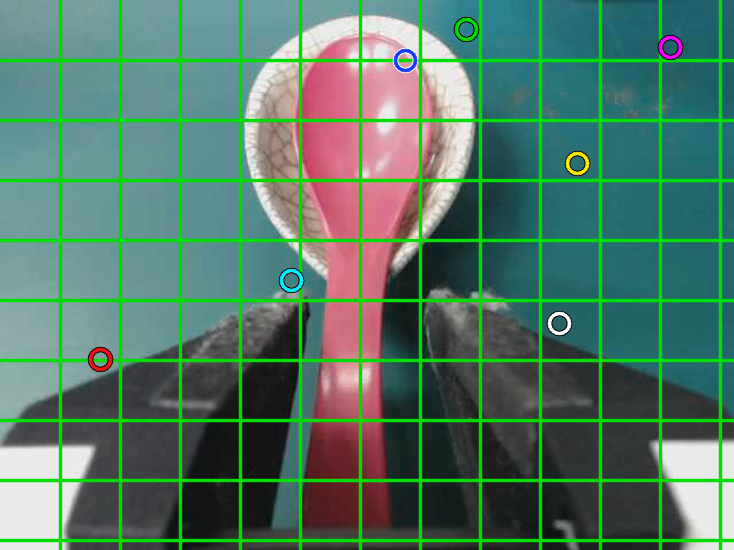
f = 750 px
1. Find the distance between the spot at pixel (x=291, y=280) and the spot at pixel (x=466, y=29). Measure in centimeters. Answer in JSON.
{"result_cm": 11.7}
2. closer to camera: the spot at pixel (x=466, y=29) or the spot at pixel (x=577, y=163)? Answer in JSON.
{"result": "spot at pixel (x=577, y=163)"}
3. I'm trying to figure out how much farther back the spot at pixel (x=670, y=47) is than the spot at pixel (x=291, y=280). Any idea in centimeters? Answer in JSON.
{"result_cm": 4.2}
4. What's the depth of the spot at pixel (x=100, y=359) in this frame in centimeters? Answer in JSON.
{"result_cm": 19.9}
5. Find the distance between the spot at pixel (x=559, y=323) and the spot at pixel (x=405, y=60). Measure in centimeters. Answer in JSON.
{"result_cm": 8.5}
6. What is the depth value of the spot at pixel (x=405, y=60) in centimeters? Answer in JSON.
{"result_cm": 21.0}
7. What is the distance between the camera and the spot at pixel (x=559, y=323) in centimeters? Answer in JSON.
{"result_cm": 19.7}
